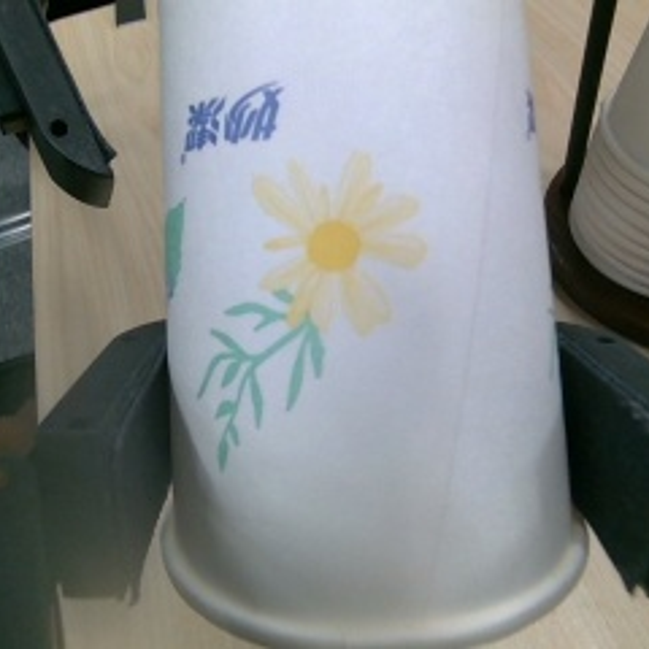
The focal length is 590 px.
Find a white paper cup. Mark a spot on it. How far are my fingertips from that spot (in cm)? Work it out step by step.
Where the fingertips would meet: at (353, 357), depth ≈ 11.2 cm
White paper cup: at (374, 528), depth ≈ 5.8 cm
Forward = object depth − fingertip depth = 5.8 − 11.2 = -5.4 cm
Right of the fingertips ≈ -0.2 cm
Down from the fingertips ≈ 1.4 cm
Distance = √(forward² + right² + down²) = √((-5.4)² + (-0.2)² + 1.4²) = 5.6 cm
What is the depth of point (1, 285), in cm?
117.4
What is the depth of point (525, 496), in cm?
6.2
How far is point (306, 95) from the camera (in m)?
0.06
